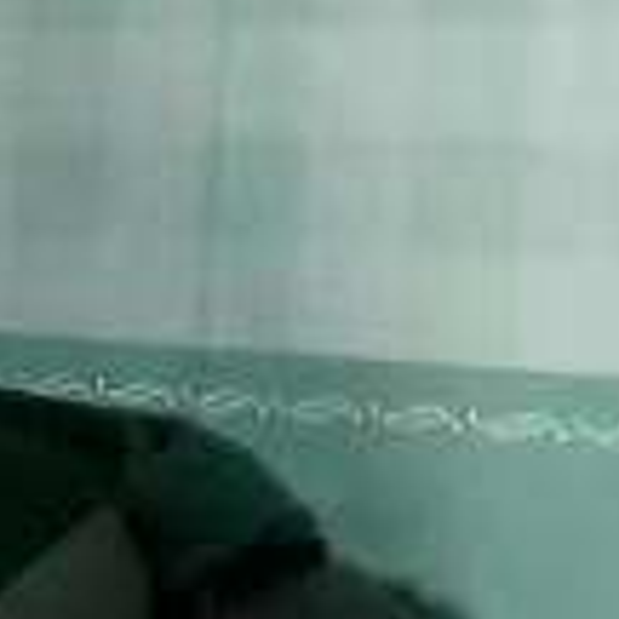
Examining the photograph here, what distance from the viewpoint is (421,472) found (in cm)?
46.7

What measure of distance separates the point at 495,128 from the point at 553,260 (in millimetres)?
50

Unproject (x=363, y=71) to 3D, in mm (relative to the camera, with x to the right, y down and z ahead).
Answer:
(20, -86, 477)

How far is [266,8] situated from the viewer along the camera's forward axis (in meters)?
0.486

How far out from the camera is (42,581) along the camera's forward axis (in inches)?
5.76

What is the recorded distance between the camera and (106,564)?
0.155 meters

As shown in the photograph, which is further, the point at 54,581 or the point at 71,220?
the point at 71,220

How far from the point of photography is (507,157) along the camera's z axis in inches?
18.26

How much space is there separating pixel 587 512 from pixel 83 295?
0.650ft

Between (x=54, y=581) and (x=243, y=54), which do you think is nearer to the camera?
(x=54, y=581)

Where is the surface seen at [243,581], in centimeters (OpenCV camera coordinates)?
(-0.8, 3.1, 15.3)

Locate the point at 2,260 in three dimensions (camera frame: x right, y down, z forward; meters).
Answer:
(-0.120, -0.019, 0.507)

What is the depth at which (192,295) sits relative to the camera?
0.489m

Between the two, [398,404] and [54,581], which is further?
[398,404]

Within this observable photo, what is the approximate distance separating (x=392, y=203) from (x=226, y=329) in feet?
0.251

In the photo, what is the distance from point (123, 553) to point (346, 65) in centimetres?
34.3

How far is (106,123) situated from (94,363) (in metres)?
0.093

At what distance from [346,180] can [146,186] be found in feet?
0.254

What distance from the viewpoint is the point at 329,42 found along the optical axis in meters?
0.480

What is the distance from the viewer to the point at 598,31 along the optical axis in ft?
1.506

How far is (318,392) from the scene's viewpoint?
476 mm
